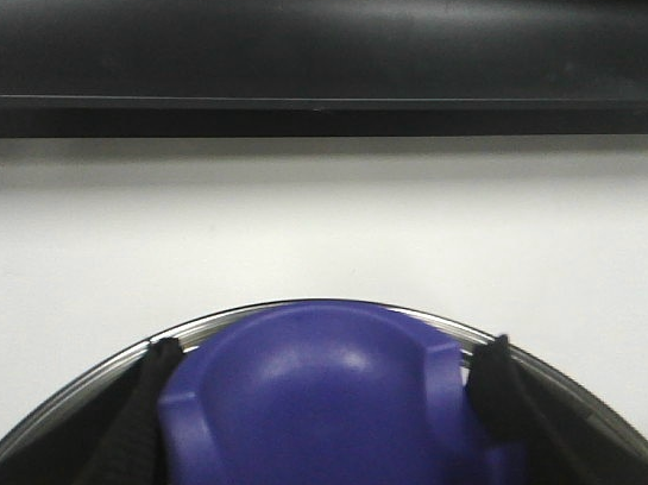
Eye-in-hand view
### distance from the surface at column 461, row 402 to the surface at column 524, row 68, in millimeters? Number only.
322

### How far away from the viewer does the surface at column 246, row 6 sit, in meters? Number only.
0.335

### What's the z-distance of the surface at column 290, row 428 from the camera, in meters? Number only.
0.102

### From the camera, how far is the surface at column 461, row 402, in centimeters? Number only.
10.1

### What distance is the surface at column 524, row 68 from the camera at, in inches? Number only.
14.6

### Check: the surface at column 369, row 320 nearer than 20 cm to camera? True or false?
true

